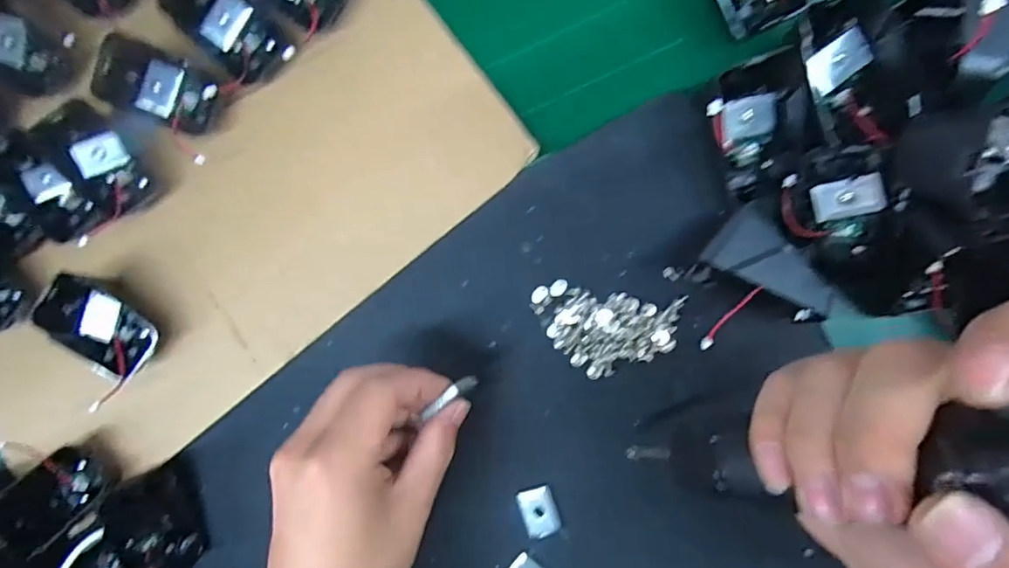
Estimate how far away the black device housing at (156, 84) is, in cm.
31.6
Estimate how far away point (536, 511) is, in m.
0.301
